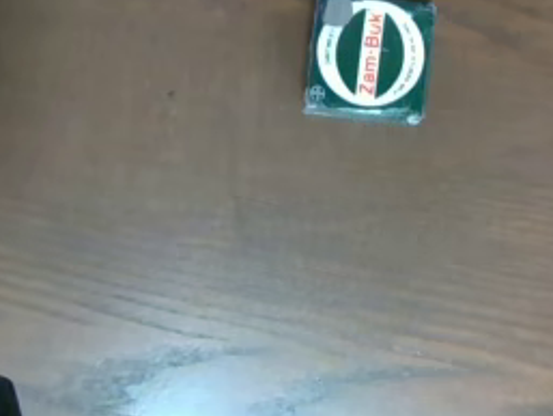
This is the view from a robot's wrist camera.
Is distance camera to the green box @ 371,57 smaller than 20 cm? No
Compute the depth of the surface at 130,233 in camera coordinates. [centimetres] 38.0 cm
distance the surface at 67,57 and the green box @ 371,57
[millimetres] 161 mm
